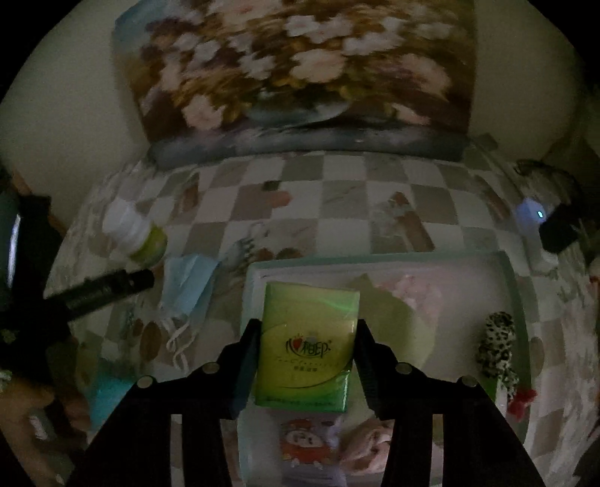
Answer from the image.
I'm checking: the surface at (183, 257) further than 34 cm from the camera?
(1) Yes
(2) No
(2) No
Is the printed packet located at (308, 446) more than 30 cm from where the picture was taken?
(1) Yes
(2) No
(2) No
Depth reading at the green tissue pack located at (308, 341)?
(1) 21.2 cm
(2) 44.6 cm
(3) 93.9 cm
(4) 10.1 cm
(4) 10.1 cm
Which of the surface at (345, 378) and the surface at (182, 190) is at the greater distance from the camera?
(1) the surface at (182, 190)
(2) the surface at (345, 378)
(1) the surface at (182, 190)
